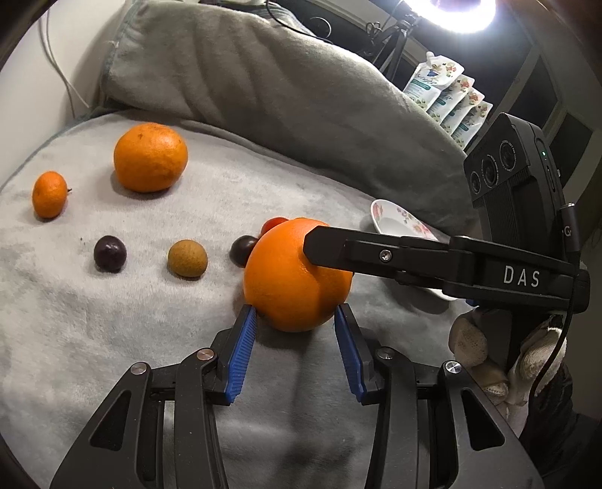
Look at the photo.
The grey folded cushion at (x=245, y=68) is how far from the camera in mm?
approx. 227 mm
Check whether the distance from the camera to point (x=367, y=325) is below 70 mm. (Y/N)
N
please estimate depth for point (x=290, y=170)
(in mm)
approx. 319 mm
